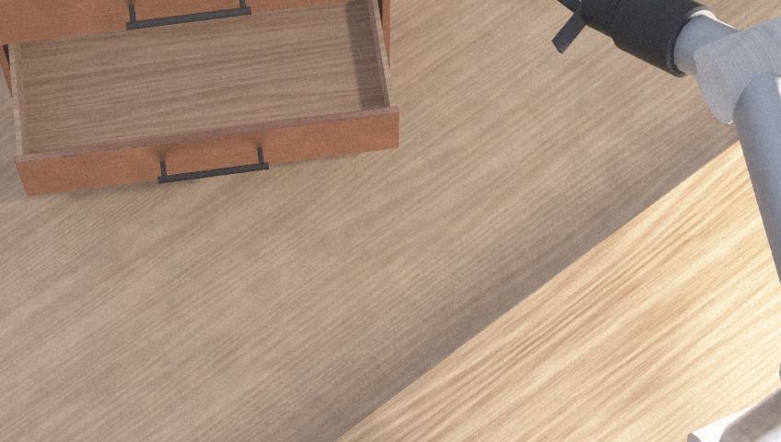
* **the spot at x=691, y=40 range from camera (m):** 1.90
* **camera-nearest of the spot at x=560, y=439 and the spot at x=457, y=325:** spot at x=560, y=439
* **the spot at x=60, y=320 distance to camera (m):** 3.24
* **camera depth of the spot at x=588, y=14 (m):** 1.99
* **the spot at x=60, y=320 to the spot at x=457, y=325 straight line (m):** 0.62
* **estimated 3D distance, the spot at x=667, y=19 to the spot at x=560, y=439 (m):** 0.54
* **estimated depth of the spot at x=754, y=129 (m):** 1.82
